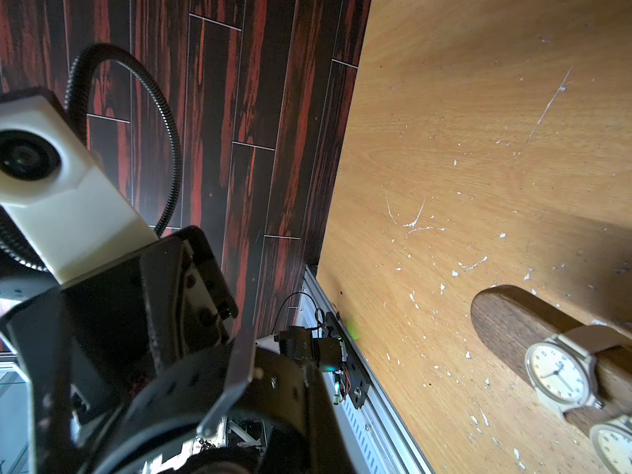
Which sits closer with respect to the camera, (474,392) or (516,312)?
(516,312)

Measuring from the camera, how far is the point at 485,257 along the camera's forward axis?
0.304 metres

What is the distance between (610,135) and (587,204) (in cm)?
5.0

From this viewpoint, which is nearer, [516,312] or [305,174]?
[516,312]

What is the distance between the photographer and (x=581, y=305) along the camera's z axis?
228 mm

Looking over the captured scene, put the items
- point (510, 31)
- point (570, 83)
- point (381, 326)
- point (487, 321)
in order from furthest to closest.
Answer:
1. point (381, 326)
2. point (510, 31)
3. point (570, 83)
4. point (487, 321)

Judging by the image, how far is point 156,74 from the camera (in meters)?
0.555

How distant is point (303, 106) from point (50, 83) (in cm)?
54.3

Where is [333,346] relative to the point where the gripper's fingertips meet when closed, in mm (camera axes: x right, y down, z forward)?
(40, 156, 449)

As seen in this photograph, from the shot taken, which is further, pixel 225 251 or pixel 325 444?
pixel 225 251

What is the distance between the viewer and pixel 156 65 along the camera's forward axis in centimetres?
55.1

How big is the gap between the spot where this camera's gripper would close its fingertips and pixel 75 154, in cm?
12.1

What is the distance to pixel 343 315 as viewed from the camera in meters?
0.598

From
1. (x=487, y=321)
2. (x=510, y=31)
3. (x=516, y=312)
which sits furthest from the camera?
(x=510, y=31)

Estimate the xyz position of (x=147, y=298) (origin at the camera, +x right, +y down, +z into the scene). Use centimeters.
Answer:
(-7.1, 2.4, 10.6)

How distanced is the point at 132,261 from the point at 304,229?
0.674 m

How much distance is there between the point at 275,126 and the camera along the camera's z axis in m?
0.673

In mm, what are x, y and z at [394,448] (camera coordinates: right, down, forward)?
(116, 296, 411)

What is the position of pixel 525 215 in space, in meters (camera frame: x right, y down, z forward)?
(0.200, -0.019, 0.270)

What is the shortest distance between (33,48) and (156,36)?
23.0cm

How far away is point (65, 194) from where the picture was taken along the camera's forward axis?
10.6 cm

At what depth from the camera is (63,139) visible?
0.311 ft

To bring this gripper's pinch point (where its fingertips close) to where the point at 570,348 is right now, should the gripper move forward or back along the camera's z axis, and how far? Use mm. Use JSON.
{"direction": "forward", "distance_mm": 61}

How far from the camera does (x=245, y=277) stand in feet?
2.583

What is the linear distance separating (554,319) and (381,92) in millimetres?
464

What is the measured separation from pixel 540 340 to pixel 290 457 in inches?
7.17

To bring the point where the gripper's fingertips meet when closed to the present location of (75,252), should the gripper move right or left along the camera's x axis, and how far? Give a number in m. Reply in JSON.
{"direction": "left", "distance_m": 0.106}
